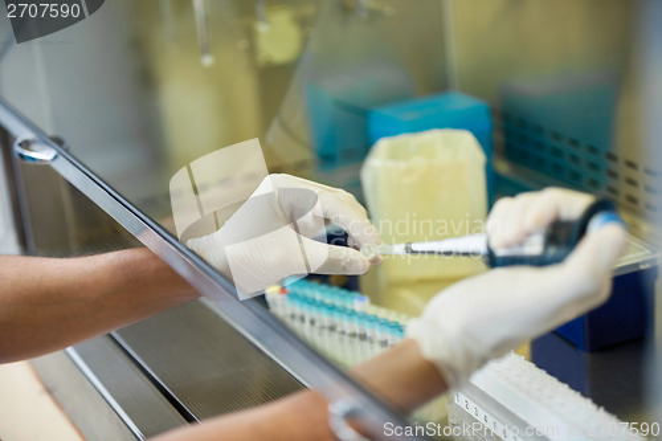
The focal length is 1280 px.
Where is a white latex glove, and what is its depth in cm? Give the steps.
Position in the image: (518, 290)
Edges: (428, 359), (618, 224)
Apparent span = sqrt((618 - 428)^2 + (359 - 224)^2) = 233 px
Actual span ≈ 20.3 cm
Distance from the camera = focal length * actual span / apparent span = 1280 * 20.3 / 233 = 111.5 cm
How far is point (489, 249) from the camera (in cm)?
115.3
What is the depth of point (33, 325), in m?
1.777
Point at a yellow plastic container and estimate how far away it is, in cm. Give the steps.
Position in the image: (426, 199)
Edges: (426, 131), (426, 280)
Apparent span = 280 - 131 = 149 px
Actual span ≈ 17.3 cm
Distance from the camera = focal length * actual span / apparent span = 1280 * 17.3 / 149 = 148.6 cm
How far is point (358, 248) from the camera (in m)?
1.309
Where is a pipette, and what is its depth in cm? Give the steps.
Position in the image: (513, 254)
Edges: (364, 254), (621, 223)
Apparent span = sqrt((621 - 364)^2 + (254 - 223)^2) = 259 px
Actual span ≈ 22.3 cm
Distance from the camera = focal length * actual span / apparent span = 1280 * 22.3 / 259 = 110.2 cm
